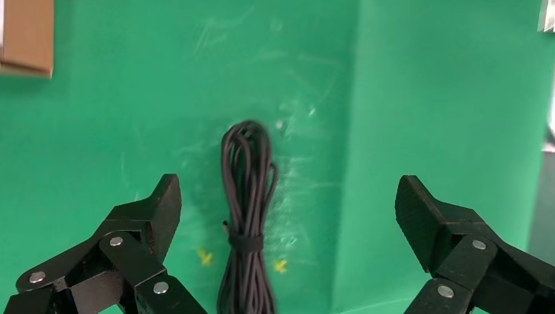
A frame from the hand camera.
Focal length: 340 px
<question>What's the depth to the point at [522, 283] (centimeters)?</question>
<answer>9.9cm</answer>
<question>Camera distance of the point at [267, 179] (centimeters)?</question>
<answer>27.6cm</answer>
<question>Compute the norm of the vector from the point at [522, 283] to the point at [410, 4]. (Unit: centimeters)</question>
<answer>23.4cm</answer>
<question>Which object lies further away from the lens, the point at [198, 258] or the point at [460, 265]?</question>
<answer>the point at [198, 258]</answer>
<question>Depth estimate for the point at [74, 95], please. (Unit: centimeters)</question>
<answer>28.2cm</answer>
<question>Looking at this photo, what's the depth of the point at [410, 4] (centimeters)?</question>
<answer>27.1cm</answer>
